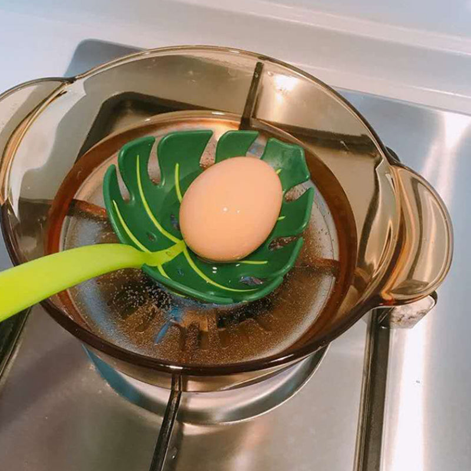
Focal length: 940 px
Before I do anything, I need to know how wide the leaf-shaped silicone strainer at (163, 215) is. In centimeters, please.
Around 11.0 cm across.
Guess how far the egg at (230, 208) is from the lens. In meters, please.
That's 0.473 m.
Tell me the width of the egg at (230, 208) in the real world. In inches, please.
About 1.8 in across.
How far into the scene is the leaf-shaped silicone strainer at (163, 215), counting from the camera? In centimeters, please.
I'd estimate 50.7 cm.
